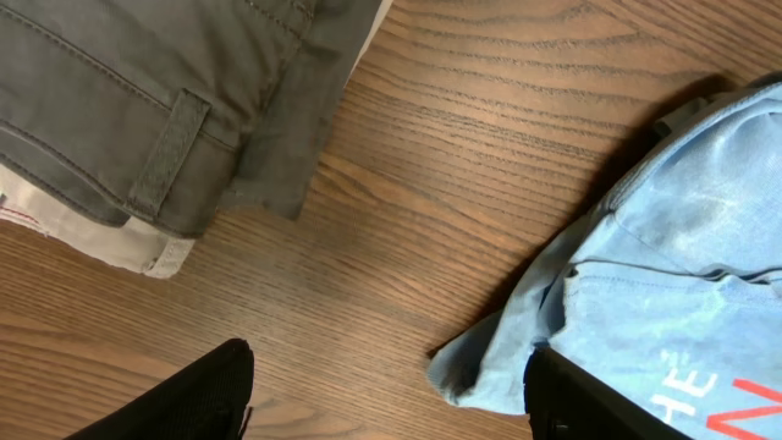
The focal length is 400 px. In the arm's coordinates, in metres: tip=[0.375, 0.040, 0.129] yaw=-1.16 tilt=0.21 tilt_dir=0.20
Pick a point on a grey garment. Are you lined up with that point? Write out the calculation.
Grey garment: pixel (166, 95)
Spot straight below the gripper: (381, 220)
Error right in the image ≈ -0.073 m
Error up in the image ≈ 0.062 m
Image right, in the arm's axes = (cos(yaw), sin(yaw)) = (cos(-1.16), sin(-1.16)) = (0.399, -0.917)
Image up, in the arm's axes = (-sin(yaw), cos(yaw)) = (0.917, 0.399)
Move = error right × image right + error up × image up = -0.073 × (0.399, -0.917) + 0.062 × (0.917, 0.399) = (0.028, 0.092) m
Target = tip + move = (0.375, 0.040) + (0.028, 0.092) = (0.403, 0.132) m
Length of the move = √(0.028² + 0.092²) = 0.096 m
Lined up (within 0.02 m)? 0.096 ≥ 0.02, so no
